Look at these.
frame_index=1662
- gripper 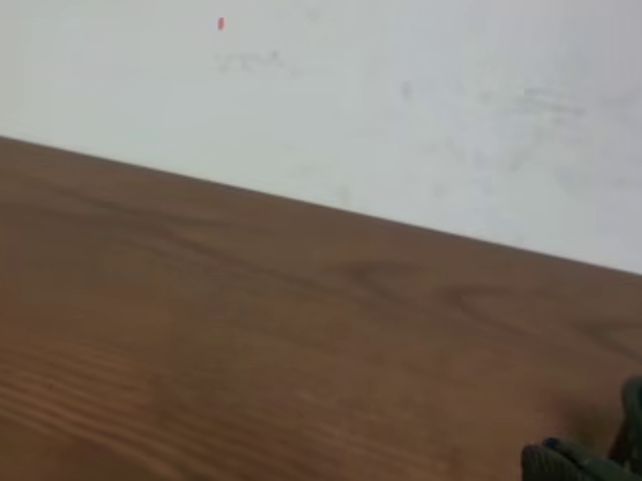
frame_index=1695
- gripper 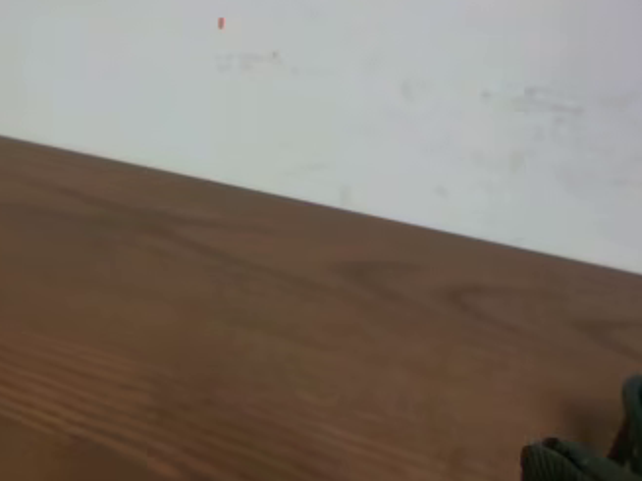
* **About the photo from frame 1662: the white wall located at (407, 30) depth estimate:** 56.5 cm
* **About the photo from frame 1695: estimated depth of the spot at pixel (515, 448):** 44.4 cm
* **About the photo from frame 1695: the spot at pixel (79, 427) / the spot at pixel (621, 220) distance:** 49.9 cm
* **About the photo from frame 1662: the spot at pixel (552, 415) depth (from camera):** 47.6 cm
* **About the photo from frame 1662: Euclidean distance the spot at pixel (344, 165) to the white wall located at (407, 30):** 14.0 cm
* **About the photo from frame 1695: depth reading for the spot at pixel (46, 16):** 61.0 cm
